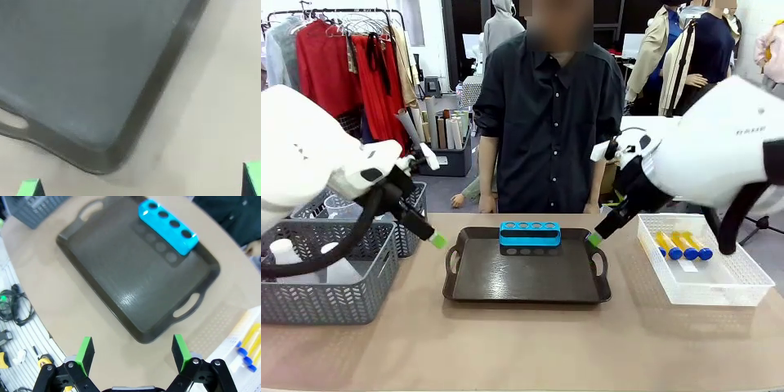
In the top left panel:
Input: What's the distance from my viewpoint to pixel (149, 169) (cm)?
Output: About 36cm
Input: How far is pixel (26, 128) from me, looking through this camera (cm)?
Output: About 34cm
Input: Guess how far pixel (252, 155) is from the lens. Answer in cm.
Output: About 37cm
Input: Given 50cm, is pixel (206, 128) nearer the camera than that? (Y/N)
Output: Y
Input: Camera-to-pixel (40, 71) range (cm)?
Output: About 36cm
Input: For this image, determine the depth of pixel (11, 46). Answer in cm.
Output: About 36cm
Input: How far off is pixel (181, 120) from whoever took this picture (cm)?
Output: About 37cm
